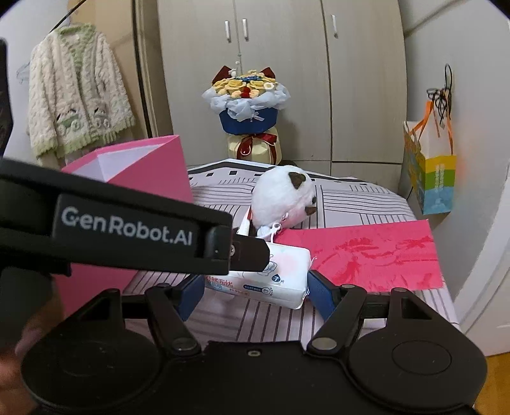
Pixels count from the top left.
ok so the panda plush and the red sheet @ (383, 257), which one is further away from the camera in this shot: The panda plush.
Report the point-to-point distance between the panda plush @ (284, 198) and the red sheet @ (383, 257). About 12.0 centimetres.
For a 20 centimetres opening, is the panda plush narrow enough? yes
